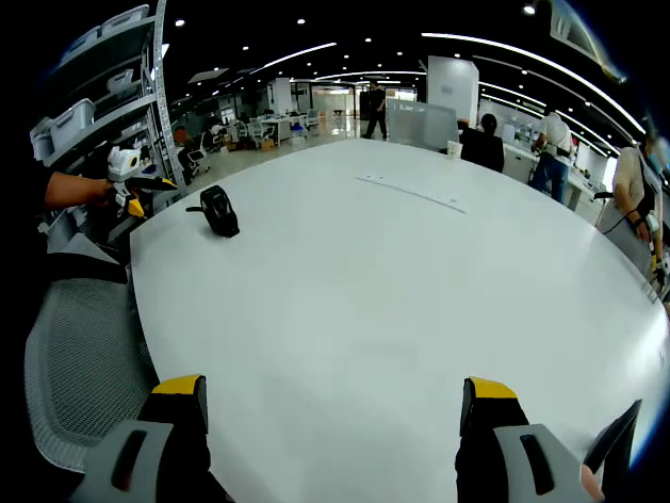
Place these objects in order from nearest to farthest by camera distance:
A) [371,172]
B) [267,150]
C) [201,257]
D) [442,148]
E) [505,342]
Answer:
[505,342]
[201,257]
[371,172]
[442,148]
[267,150]

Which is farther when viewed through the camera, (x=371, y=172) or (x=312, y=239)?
(x=371, y=172)

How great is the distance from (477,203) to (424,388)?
46.8 centimetres

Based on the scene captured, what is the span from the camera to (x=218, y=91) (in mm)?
4368

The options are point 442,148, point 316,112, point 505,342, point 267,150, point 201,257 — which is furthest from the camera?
point 316,112

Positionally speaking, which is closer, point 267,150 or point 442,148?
point 442,148

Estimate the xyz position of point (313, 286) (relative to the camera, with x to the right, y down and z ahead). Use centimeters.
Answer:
(-2.7, 4.3, 28.1)

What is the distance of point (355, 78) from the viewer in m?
5.105

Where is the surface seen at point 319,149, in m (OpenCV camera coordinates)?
(-0.065, -0.420, 0.862)

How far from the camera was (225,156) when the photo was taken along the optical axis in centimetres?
443.1

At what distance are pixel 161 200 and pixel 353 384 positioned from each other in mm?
1332

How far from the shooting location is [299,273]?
0.987 feet

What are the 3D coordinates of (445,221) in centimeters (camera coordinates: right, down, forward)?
(21.2, -6.1, 39.4)

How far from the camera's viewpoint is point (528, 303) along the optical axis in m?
0.230

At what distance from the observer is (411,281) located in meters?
0.279

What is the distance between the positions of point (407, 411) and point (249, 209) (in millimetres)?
457

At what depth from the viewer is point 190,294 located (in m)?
0.275

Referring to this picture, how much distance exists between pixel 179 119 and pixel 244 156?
248.5 centimetres

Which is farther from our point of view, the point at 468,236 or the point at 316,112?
the point at 316,112

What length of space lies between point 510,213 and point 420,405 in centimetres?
51.3

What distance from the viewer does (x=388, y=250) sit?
32.9 cm

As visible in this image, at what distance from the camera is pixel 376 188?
51.5cm

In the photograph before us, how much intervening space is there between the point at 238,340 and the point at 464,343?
0.251 meters
